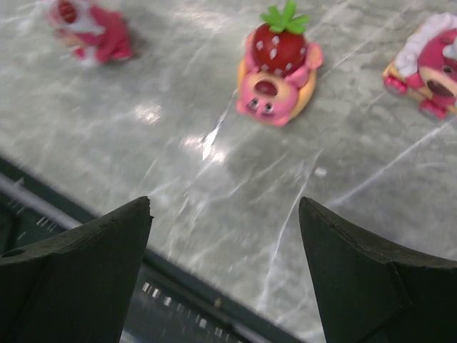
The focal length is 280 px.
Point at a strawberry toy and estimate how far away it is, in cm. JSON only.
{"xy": [280, 43], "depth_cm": 14.8}
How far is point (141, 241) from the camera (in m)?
0.135
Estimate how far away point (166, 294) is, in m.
0.264
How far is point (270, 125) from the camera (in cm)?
21.0
